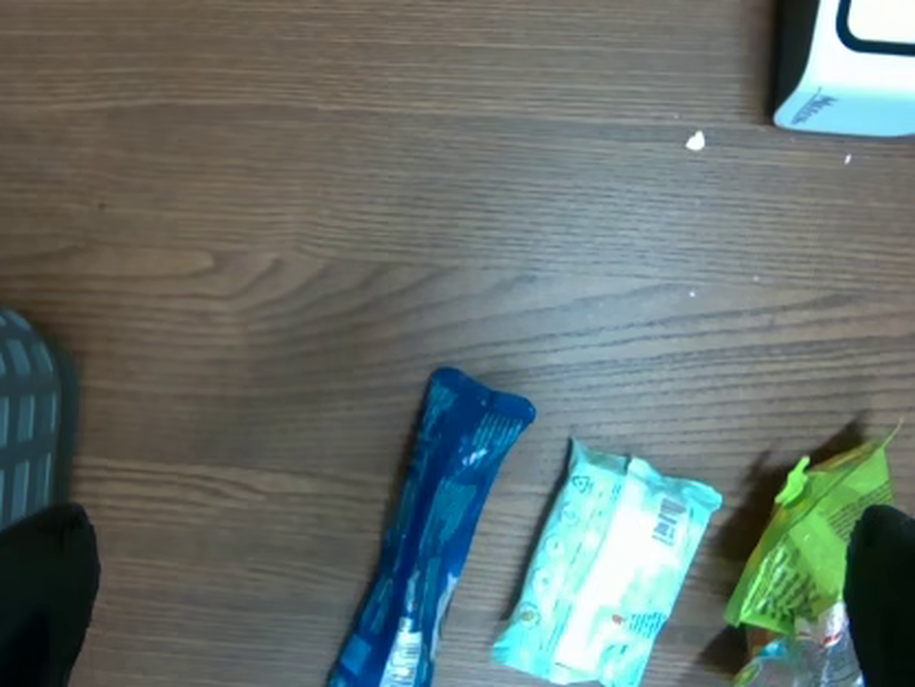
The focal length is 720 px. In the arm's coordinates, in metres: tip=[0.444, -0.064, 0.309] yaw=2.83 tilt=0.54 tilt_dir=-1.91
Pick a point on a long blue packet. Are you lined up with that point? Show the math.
Long blue packet: at (475, 420)
Going straight down, the gripper lands at: (450, 404)
Gap right in the image ≈ 0.013 m
Gap up in the image ≈ -0.007 m
Image right, in the arm's axes = (cos(yaw), sin(yaw)) = (cos(2.83), sin(2.83)) = (-0.952, 0.307)
Image up, in the arm's axes = (-sin(yaw), cos(yaw)) = (-0.307, -0.952)
Move = gap right × image right + gap up × image up = 0.013 × (-0.952, 0.307) + (-0.007) × (-0.307, -0.952) = (-0.010, 0.011) m
Goal = tip + move = (0.444, -0.064) + (-0.010, 0.011) = (0.434, -0.053) m
Length of the move = √((-0.010)² + 0.011²) = 0.015 m
Lined up (within 0.02 m)? 0.015 < 0.02, so yes
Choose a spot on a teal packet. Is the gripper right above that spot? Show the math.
Teal packet: at (626, 523)
Going straight down, the gripper lands at: (450, 404)
Gap right in the image ≈ 0.093 m
Gap up in the image ≈ -0.060 m
Image right, in the arm's axes = (cos(yaw), sin(yaw)) = (cos(2.83), sin(2.83)) = (-0.952, 0.307)
Image up, in the arm's axes = (-sin(yaw), cos(yaw)) = (-0.307, -0.952)
Move = gap right × image right + gap up × image up = 0.093 × (-0.952, 0.307) + (-0.060) × (-0.307, -0.952) = (-0.070, 0.086) m
Goal = tip + move = (0.444, -0.064) + (-0.070, 0.086) = (0.374, 0.022) m
Length of the move = √((-0.070)² + 0.086²) = 0.111 m
Lined up (within 0.02 m)? 0.111 ≥ 0.02, so no
